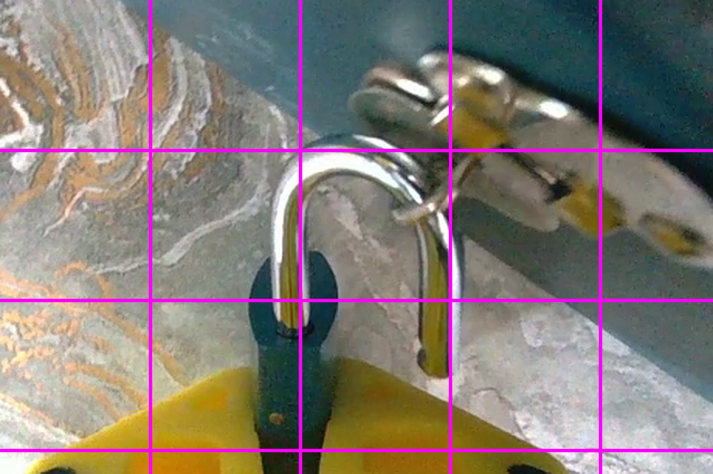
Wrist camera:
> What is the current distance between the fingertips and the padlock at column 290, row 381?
approx. 2.0 cm
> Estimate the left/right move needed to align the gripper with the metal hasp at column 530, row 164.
2.2 cm to the right
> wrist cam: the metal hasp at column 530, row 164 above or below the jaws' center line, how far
4.8 cm up
